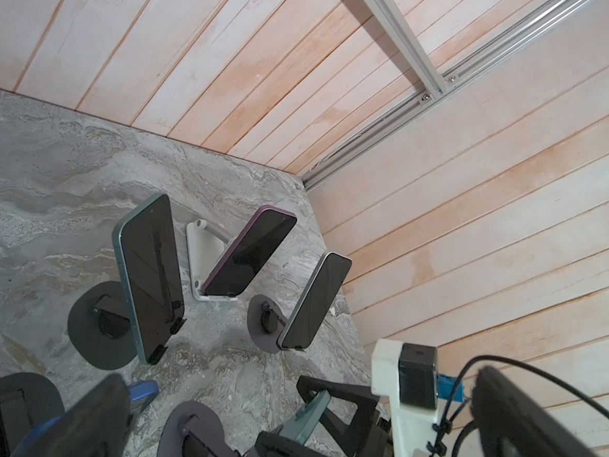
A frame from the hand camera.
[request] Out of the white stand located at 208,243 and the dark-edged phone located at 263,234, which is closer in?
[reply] dark-edged phone
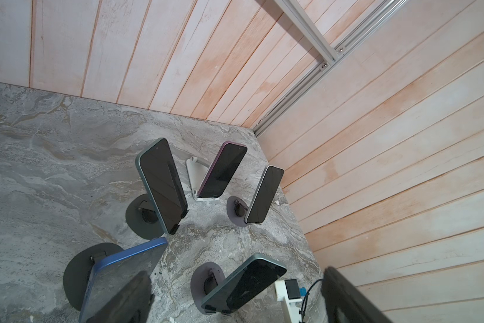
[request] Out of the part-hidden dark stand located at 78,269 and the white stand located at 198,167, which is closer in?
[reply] part-hidden dark stand
